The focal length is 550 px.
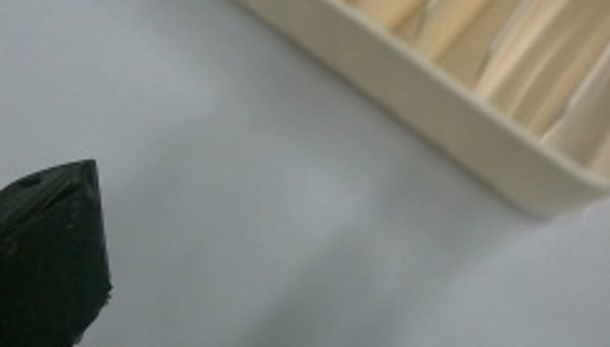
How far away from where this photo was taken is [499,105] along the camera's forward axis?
0.776 feet

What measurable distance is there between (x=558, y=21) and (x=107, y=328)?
0.236 metres

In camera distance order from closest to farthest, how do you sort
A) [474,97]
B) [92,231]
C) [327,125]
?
[92,231] < [474,97] < [327,125]

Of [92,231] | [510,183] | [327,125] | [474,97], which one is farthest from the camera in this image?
[327,125]

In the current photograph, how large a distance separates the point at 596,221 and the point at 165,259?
0.561ft

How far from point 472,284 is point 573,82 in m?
0.105

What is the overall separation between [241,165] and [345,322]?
0.239ft

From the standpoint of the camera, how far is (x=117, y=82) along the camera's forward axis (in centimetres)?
23.2

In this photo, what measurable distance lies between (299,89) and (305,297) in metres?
0.089

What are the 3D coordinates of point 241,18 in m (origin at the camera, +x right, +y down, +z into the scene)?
(-0.029, -0.070, 0.250)

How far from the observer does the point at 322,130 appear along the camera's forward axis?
0.230m

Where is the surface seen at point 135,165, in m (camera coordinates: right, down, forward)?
(-0.067, -0.003, 0.218)

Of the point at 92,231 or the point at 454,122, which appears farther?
the point at 454,122

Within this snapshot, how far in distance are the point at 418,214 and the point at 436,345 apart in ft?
0.165

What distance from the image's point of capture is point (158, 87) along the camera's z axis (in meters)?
0.232

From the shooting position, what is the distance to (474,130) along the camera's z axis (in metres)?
0.192

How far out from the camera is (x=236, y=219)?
0.695 ft

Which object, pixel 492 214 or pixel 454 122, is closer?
pixel 454 122

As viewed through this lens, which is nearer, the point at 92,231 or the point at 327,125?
the point at 92,231

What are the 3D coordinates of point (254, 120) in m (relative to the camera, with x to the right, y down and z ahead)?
(-0.021, -0.022, 0.229)

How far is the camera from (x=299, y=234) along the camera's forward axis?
21.1cm

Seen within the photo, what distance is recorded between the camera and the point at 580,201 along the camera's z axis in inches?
7.30

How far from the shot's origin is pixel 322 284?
0.669 feet
